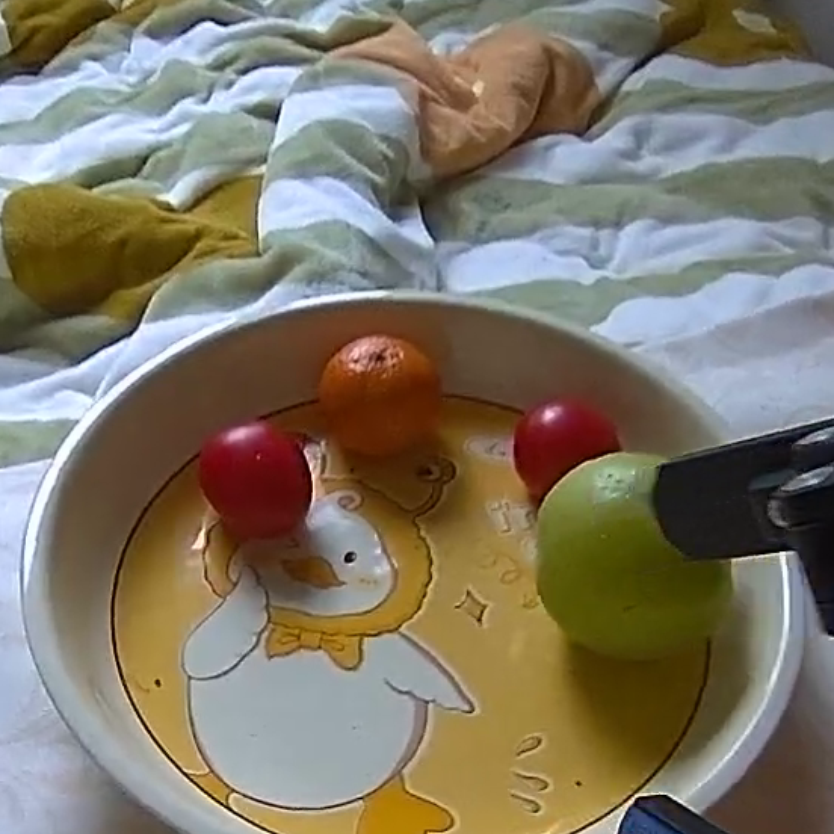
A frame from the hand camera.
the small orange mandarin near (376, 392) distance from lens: 12.3 in
